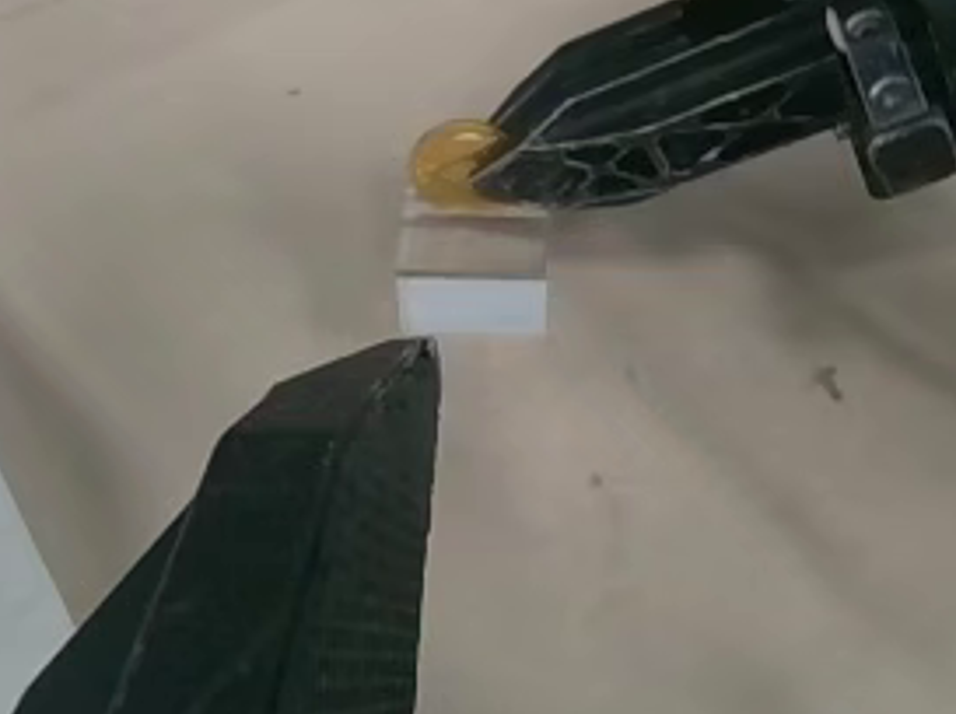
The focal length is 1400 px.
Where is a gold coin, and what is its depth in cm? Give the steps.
Position in the image: (446, 159)
Opposite edges: (456, 120), (456, 208)
Span in pixels = 208 - 120 = 88 px
Real span ≈ 1.7 cm
Distance = focal length × real span / span in pixels = 1400 × 1.7 / 88 = 27.0 cm
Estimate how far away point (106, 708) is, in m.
0.063
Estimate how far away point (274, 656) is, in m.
0.064
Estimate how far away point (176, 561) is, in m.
0.069
